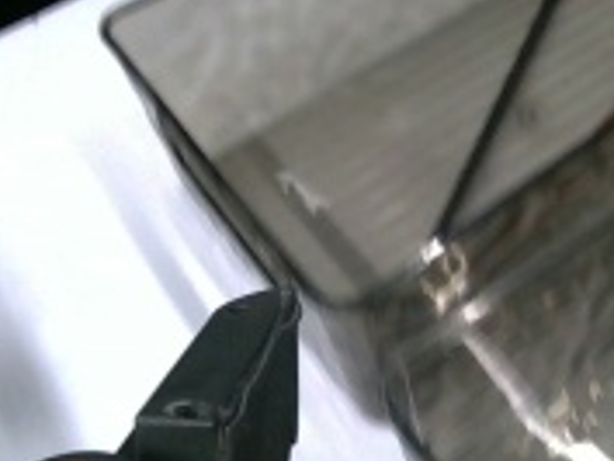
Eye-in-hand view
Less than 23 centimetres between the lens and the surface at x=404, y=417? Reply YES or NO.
YES
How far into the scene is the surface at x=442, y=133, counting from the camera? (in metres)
It's about 0.313 metres away.
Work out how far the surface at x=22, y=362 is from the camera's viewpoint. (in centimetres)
It's about 29.2 centimetres away.
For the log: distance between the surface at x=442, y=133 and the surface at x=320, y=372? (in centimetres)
Roughly 11.7 centimetres.
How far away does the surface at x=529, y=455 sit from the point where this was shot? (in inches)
Estimated at 8.7 inches.
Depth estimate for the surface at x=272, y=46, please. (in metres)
Around 0.318 metres.
